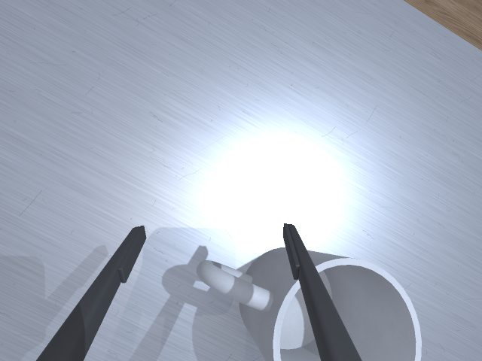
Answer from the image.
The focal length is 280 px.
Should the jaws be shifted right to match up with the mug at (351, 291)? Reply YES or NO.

YES

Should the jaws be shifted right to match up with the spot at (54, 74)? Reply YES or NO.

NO

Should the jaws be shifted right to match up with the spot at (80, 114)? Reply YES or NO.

NO

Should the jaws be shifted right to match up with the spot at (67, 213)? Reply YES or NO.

NO

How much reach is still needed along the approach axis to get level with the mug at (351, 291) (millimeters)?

About 26 millimeters, forward only.

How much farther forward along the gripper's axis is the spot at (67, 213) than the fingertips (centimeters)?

5.7 centimeters or so.

